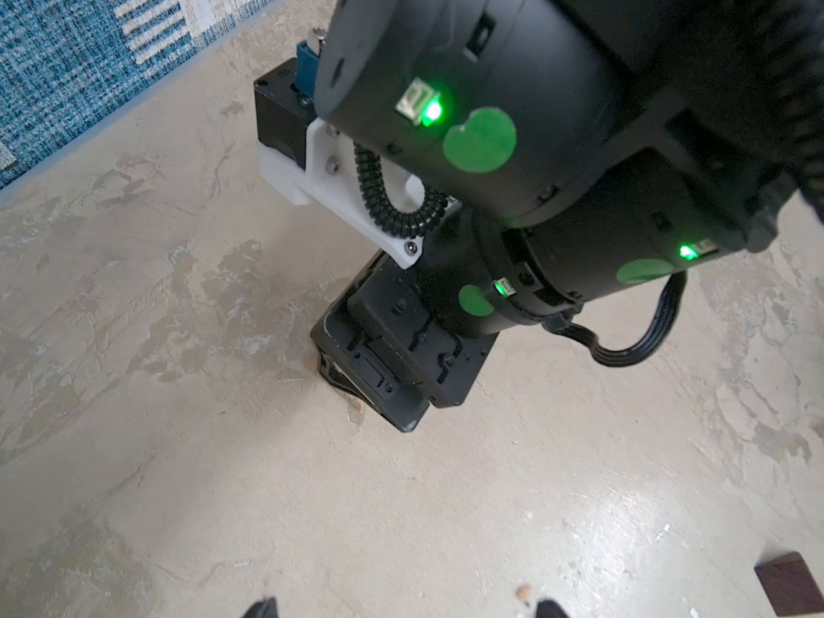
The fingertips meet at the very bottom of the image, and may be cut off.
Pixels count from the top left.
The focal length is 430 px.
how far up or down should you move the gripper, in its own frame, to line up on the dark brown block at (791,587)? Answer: down: 18.2 centimeters
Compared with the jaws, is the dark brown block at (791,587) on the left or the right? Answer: right
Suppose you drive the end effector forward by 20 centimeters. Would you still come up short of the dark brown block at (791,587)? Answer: no
